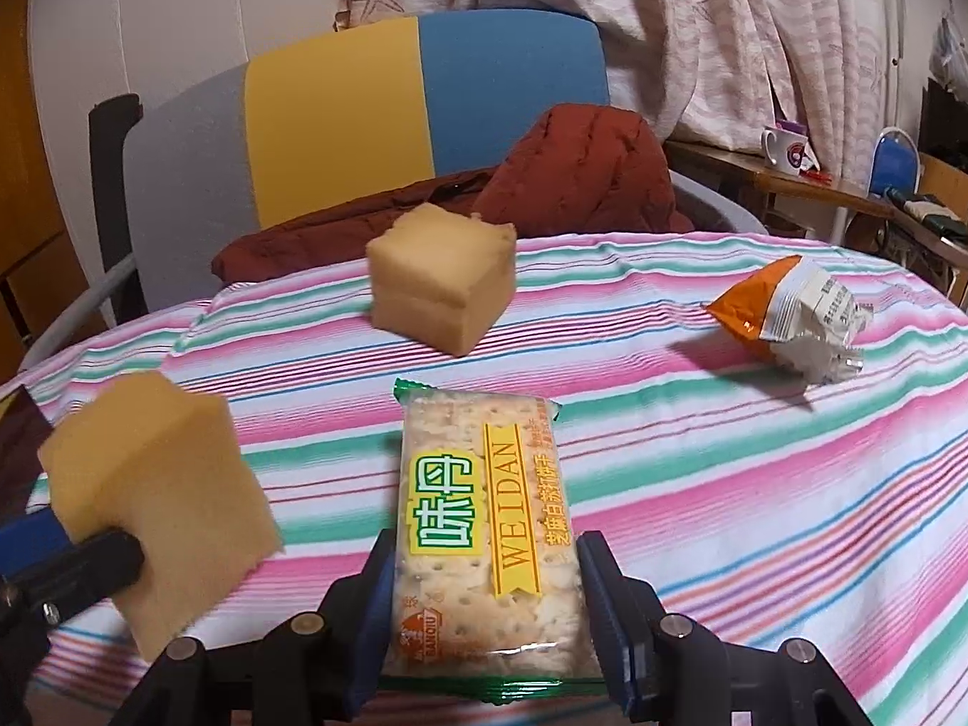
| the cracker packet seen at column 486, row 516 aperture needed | 4.6 cm |
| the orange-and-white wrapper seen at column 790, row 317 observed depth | 18.0 cm |
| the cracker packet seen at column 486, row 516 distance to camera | 11.4 cm |
